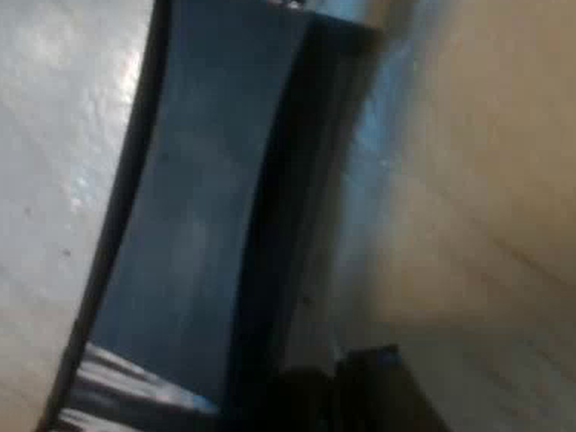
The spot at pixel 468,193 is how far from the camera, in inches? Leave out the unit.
4.6
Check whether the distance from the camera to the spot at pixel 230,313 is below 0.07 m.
Nope.
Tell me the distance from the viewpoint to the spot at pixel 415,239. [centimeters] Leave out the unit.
11.9
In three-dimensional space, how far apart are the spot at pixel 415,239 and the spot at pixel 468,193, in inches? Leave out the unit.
0.4
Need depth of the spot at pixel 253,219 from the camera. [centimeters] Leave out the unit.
9.7
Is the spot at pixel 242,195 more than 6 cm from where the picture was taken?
Yep.
